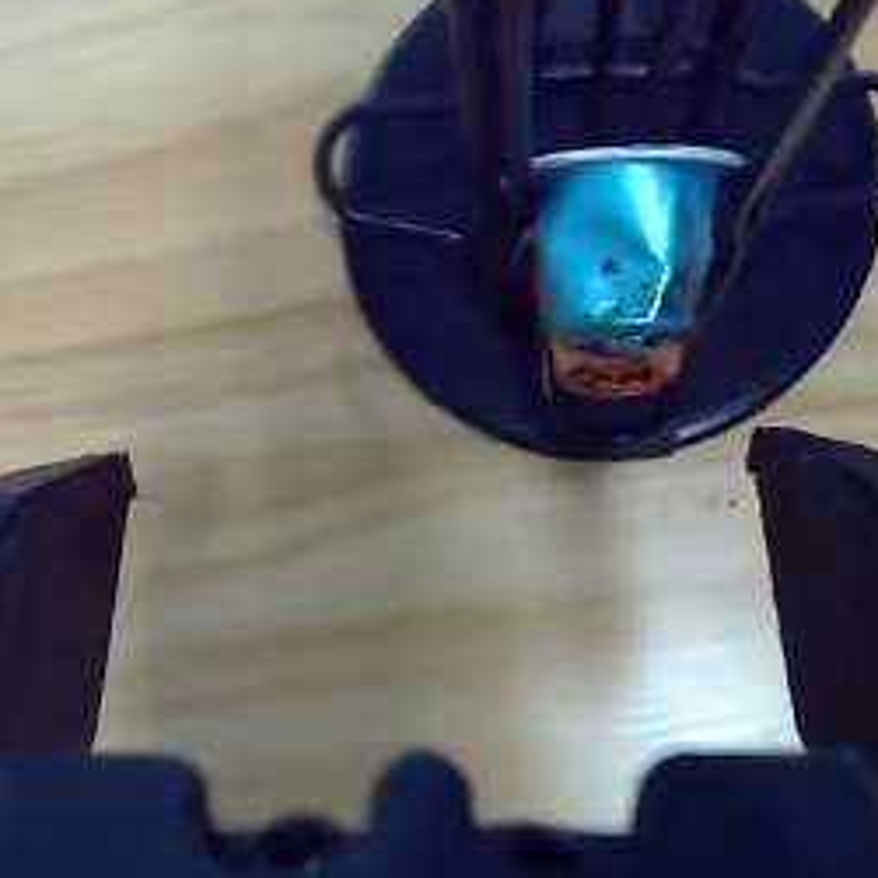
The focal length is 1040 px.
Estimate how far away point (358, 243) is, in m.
0.22
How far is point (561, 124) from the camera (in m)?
0.21
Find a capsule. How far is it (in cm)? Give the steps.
Location: (620, 271)
Edges: (536, 274), (708, 274)
Span in pixels = 708 - 536 = 172 px
Actual span: about 2.5 cm
Depth = focal length * actual span / span in pixels = 1040 * 2.5 / 172 = 15.1 cm
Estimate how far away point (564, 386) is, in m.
0.19
